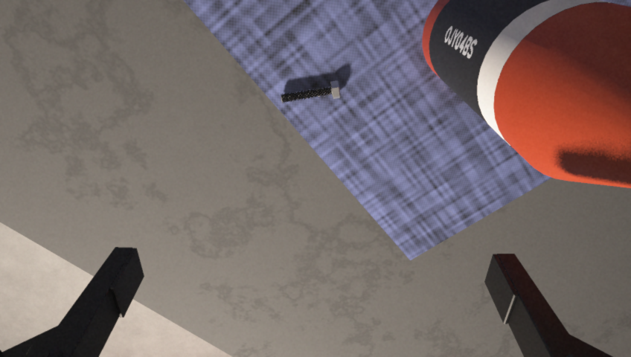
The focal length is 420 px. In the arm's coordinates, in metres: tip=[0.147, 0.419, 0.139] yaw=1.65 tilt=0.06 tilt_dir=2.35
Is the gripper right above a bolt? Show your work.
Bolt: at (312, 93)
Going straight down, the gripper lands at: (306, 106)
Offset right in the picture ≈ 0.004 m
Offset up in the picture ≈ 0.010 m
Picture right, in the arm's axes = (cos(yaw), sin(yaw)) = (cos(1.65), sin(1.65)) = (-0.079, 0.997)
Picture up, in the arm's axes = (-sin(yaw), cos(yaw)) = (-0.997, -0.079)
Move = offset right × picture right + offset up × picture up = 0.004 × (-0.079, 0.997) + 0.010 × (-0.997, -0.079) = (-0.010, 0.003) m
New position = tip + move = (0.147, 0.419) + (-0.010, 0.003) = (0.137, 0.422) m
Length of the move = √((-0.010)² + 0.003²) = 0.010 m
Lined up (within 0.02 m)? 0.010 < 0.02, so yes
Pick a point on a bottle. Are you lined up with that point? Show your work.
Bottle: at (543, 79)
Going straight down, the gripper lands at: (306, 106)
Offset right in the picture ≈ 0.069 m
Offset up in the picture ≈ 0.053 m
Picture right, in the arm's axes = (cos(yaw), sin(yaw)) = (cos(1.65), sin(1.65)) = (-0.079, 0.997)
Picture up, in the arm's axes = (-sin(yaw), cos(yaw)) = (-0.997, -0.079)
Move = offset right × picture right + offset up × picture up = 0.069 × (-0.079, 0.997) + 0.053 × (-0.997, -0.079) = (-0.058, 0.065) m
New position = tip + move = (0.147, 0.419) + (-0.058, 0.065) = (0.089, 0.484) m
Length of the move = √((-0.058)² + 0.065²) = 0.087 m
Lined up (within 0.02 m)? 0.087 ≥ 0.02, so no
